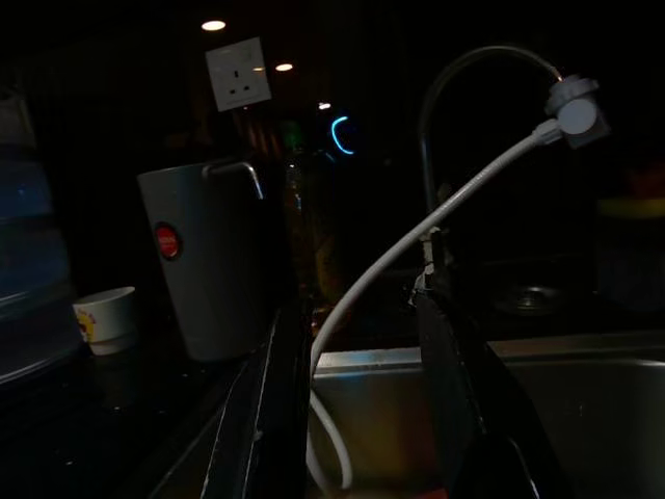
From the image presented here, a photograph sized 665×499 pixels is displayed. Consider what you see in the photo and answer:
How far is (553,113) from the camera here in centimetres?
38.0

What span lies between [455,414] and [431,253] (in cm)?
42.0

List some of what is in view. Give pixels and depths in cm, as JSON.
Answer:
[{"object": "small white cup", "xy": [105, 317], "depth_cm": 60.0}, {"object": "grey jug", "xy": [209, 270], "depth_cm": 50.2}]

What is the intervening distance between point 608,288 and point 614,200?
4.15 inches

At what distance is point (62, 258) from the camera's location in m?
0.645

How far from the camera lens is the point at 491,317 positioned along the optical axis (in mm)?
518

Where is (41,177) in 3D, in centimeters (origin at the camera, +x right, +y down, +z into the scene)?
(-44.8, -9.4, 63.6)

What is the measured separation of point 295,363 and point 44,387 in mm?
616

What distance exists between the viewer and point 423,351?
10.2 centimetres

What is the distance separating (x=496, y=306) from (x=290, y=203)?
293 millimetres

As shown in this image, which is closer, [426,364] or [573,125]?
[426,364]

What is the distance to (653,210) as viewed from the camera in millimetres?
439

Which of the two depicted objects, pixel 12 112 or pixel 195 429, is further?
pixel 12 112

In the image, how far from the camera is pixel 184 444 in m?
0.409

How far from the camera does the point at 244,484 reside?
0.197 ft

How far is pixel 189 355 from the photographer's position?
0.551 meters

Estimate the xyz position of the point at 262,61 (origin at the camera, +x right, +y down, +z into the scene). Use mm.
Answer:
(-100, -250, 589)

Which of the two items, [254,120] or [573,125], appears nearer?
[573,125]
